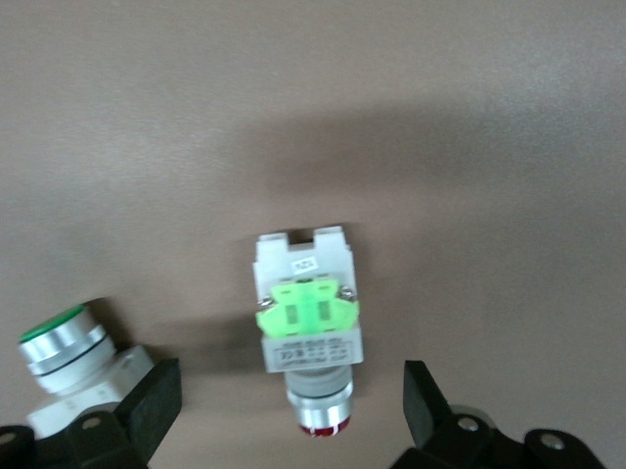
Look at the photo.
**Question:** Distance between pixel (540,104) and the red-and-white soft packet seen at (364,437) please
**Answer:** No red-and-white soft packet visible.

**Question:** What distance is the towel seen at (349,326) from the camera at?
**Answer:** No towel in this image.

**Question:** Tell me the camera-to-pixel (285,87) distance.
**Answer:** Around 146 mm.

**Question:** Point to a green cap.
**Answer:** (53,323)

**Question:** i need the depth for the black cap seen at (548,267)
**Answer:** No black cap visible.

